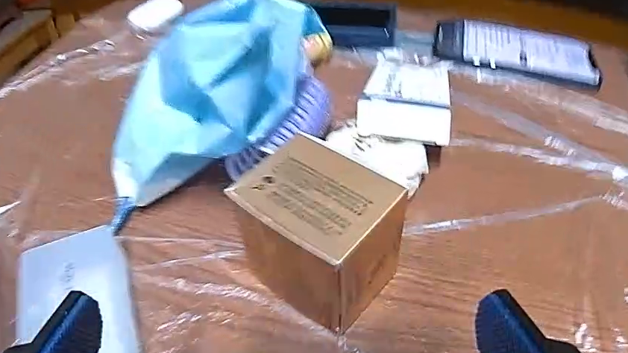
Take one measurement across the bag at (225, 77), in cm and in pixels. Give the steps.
Physical size ≈ 12.5 cm
Endpoints: (116, 137), (322, 25)
Apparent size = √((322 - 116)² + (137 - 25)²) = 234 px
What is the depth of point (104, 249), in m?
0.208
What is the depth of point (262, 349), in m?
0.191
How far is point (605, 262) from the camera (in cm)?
19.7
